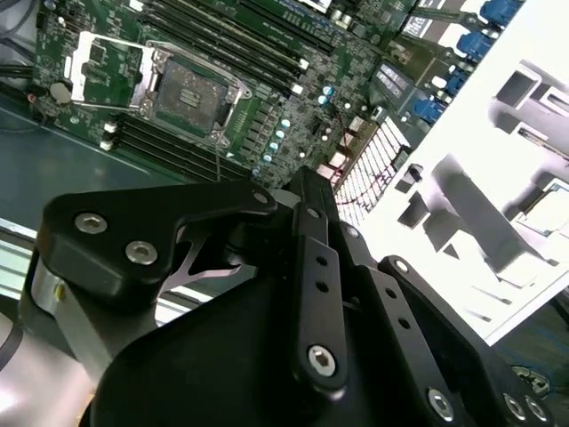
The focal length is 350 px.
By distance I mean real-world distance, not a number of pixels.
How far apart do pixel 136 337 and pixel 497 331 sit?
1.939 feet

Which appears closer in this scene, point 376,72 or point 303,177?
point 303,177

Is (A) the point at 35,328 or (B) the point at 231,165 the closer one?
(A) the point at 35,328

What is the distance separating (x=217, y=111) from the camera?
0.339m

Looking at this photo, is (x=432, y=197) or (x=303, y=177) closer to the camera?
(x=303, y=177)

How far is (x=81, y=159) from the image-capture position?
339mm

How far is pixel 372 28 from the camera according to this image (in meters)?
0.299

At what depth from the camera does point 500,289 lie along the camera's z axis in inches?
18.76

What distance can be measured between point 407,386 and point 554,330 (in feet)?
7.024

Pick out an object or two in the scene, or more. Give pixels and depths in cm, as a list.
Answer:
- socket [192,92]: 33.2 cm

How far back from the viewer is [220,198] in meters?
0.107

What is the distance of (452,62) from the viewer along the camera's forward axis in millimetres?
210

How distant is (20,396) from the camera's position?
37.3 cm

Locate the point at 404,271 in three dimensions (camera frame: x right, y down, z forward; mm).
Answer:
(42, 21, 120)

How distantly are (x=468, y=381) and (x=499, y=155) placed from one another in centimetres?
34.9

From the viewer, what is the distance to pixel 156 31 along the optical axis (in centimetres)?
30.6

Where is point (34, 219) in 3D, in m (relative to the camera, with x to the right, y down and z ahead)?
(-0.186, 0.006, 0.260)

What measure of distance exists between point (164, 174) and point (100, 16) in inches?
6.09
